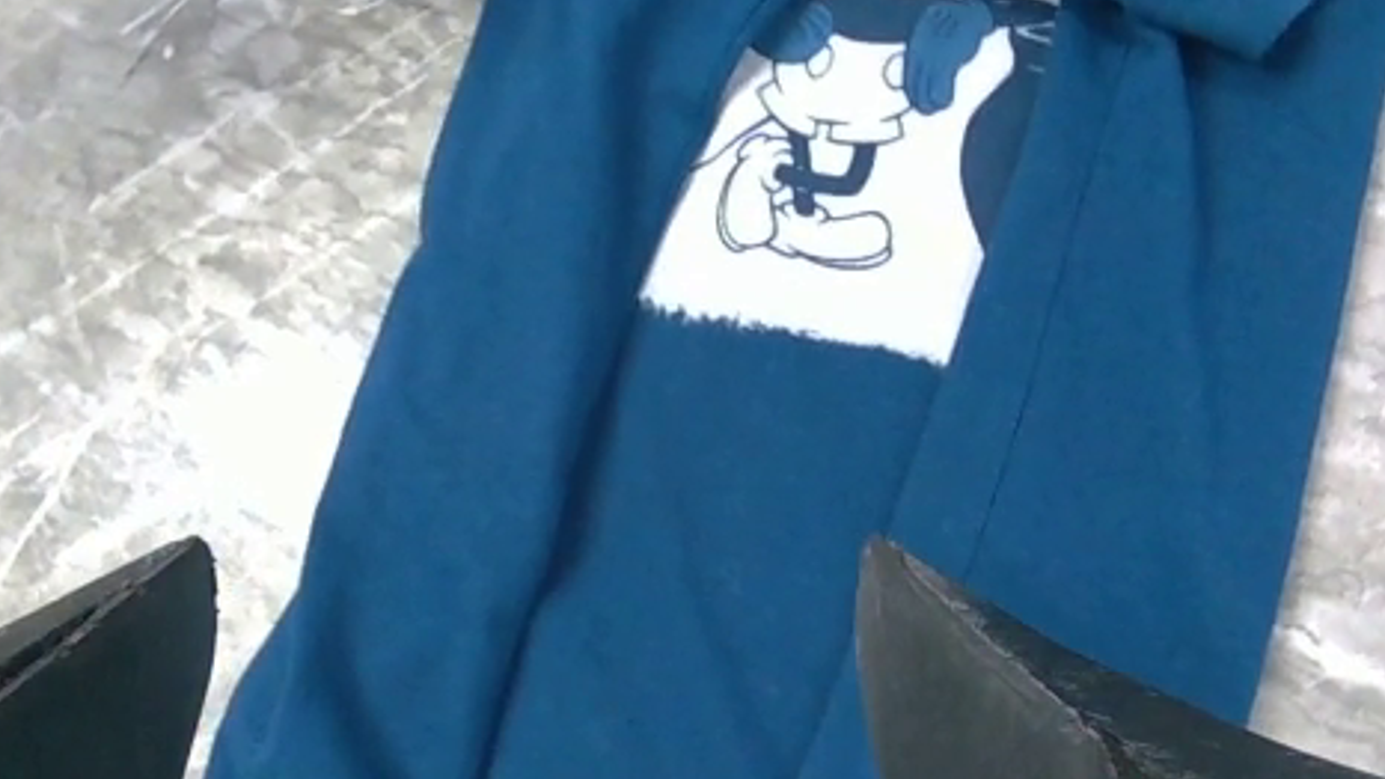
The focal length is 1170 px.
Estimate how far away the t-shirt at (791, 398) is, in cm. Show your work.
Real size ≈ 23.7 cm
Edges: (412, 260), (1283, 578)
Size in the image = √((1283 − 412)² + (578 − 260)²) = 927 px
Distance = focal length × real size ÷ size in the image = 1170 × 23.7 ÷ 927 = 29.9 cm
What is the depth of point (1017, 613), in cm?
27.3
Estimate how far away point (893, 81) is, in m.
0.311
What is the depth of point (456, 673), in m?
0.316
